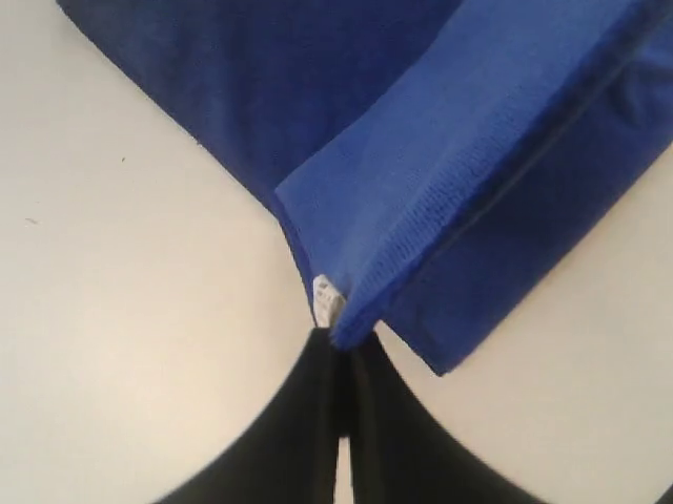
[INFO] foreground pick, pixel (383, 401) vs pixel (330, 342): pixel (383, 401)
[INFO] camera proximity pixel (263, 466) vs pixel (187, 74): pixel (263, 466)
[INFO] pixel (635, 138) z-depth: 32.5 cm
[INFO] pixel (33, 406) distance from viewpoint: 30.2 cm
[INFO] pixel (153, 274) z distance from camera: 30.6 cm
